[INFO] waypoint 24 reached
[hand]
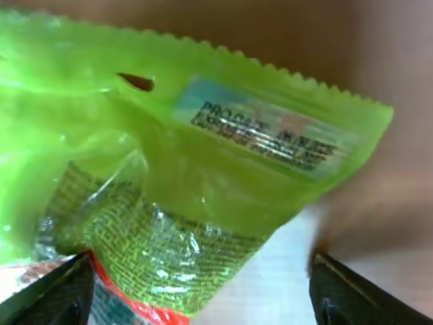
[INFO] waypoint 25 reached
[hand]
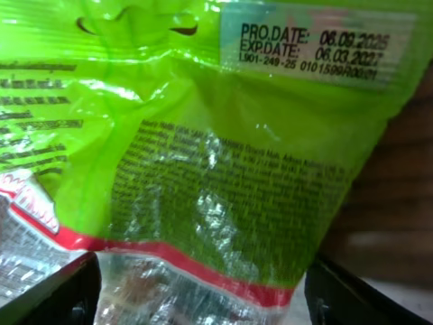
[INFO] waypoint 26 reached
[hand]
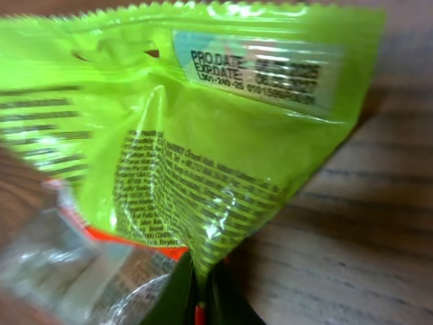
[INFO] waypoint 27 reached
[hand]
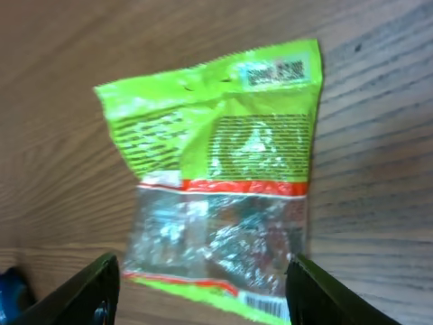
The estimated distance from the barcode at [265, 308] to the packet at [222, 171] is 0.094 metres.
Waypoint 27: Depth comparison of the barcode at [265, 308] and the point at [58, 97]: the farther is the point at [58, 97].
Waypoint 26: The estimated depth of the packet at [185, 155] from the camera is 0.120 metres.
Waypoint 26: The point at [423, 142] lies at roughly 0.091 metres from the camera.
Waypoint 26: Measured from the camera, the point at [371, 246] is 0.101 metres away.
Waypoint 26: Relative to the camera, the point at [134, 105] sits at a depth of 0.142 metres.
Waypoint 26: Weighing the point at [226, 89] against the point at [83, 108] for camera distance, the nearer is the point at [226, 89].
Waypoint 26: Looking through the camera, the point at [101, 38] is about 0.136 metres away.
